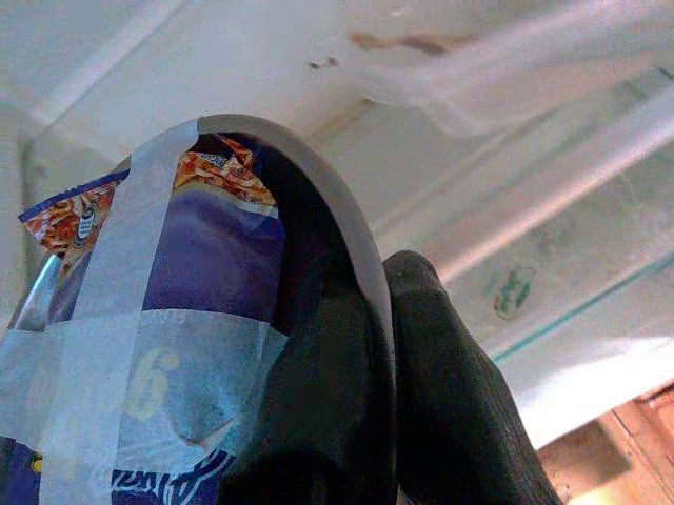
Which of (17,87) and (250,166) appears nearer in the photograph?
(250,166)

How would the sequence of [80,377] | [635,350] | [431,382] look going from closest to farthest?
[431,382] < [80,377] < [635,350]

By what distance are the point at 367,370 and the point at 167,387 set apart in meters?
0.048

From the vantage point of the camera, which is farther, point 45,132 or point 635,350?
point 635,350

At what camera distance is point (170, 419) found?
8.5cm

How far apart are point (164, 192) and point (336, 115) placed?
0.271 meters

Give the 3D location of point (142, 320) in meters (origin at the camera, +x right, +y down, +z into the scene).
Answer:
(-0.043, 0.015, 0.095)

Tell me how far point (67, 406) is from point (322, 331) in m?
0.068

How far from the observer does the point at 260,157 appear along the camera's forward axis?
4.49 inches

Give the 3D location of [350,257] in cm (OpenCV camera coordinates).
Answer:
(0.3, 0.1, 8.5)

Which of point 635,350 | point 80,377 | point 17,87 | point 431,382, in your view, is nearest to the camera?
point 431,382

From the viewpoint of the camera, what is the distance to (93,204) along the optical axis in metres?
0.130

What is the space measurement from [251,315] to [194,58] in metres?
0.226

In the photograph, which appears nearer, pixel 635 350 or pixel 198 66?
pixel 198 66

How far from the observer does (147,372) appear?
0.294ft

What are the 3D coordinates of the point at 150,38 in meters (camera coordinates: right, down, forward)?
(-0.107, -0.123, 0.246)

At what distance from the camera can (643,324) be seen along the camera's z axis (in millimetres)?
392

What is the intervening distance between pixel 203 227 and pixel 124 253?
21 millimetres

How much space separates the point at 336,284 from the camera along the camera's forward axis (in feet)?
0.268

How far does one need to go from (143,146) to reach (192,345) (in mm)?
71

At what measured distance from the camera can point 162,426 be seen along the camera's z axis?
0.279 ft

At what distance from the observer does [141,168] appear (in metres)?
0.124

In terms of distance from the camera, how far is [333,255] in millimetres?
94
